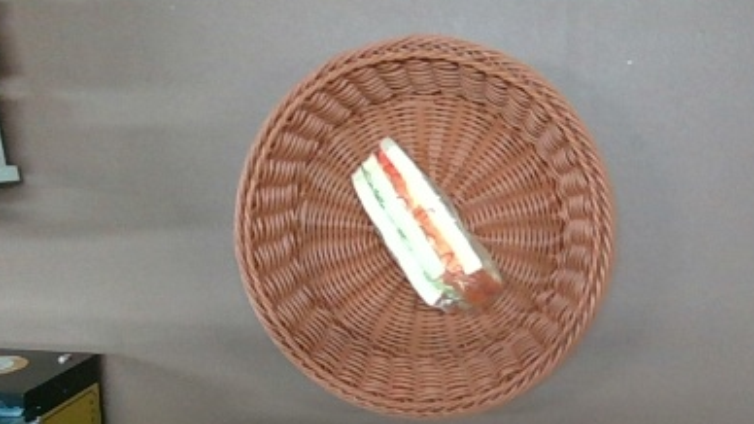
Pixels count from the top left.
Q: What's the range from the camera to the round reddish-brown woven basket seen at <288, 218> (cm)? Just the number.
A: 61.3
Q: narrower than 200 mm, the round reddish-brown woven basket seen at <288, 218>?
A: no
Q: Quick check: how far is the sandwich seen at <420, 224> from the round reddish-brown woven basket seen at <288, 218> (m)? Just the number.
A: 0.135
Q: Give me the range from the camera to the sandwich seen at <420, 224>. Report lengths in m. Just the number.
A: 0.540
